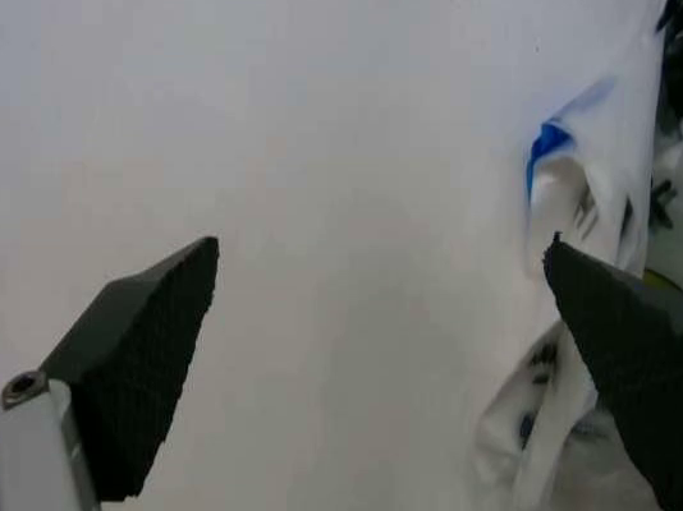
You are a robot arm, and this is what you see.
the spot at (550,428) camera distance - 43.2 centimeters
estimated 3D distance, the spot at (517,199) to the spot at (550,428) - 18.3 centimeters
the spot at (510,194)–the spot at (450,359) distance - 15.6 centimeters
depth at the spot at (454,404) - 49.5 centimeters
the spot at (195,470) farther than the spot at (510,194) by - 12.0 centimeters
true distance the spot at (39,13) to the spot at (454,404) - 56.8 centimeters
